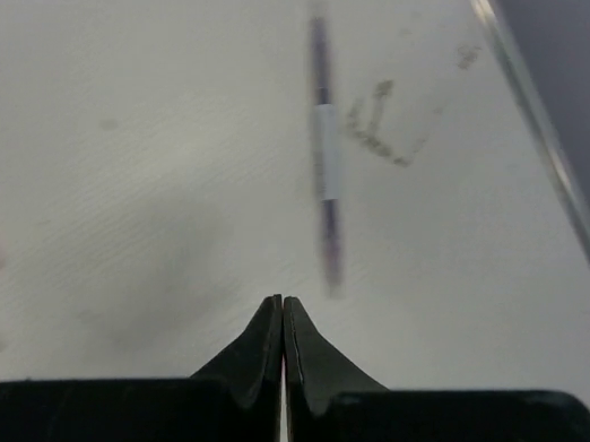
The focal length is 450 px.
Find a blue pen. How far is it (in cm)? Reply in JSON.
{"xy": [326, 141], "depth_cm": 22.9}
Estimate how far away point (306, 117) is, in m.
0.226
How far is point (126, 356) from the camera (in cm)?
20.9
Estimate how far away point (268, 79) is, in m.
0.220
